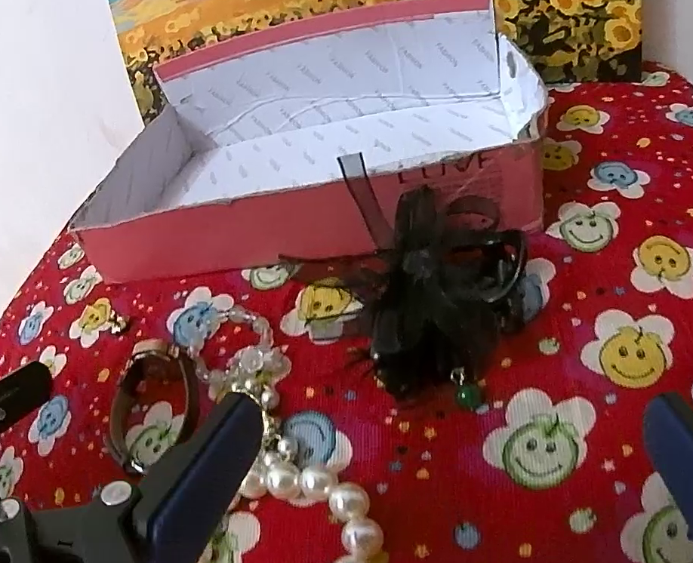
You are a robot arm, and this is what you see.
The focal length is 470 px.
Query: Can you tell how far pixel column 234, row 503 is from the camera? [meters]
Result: It's about 0.159 m away.
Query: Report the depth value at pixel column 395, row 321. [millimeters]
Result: 158 mm from the camera.
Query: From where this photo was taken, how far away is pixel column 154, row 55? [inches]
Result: I'd estimate 16.0 in.
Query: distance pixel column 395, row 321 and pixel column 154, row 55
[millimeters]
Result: Straight line: 409 mm.
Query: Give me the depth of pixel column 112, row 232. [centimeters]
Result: Its depth is about 24.8 cm.
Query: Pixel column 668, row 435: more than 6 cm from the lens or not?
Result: yes
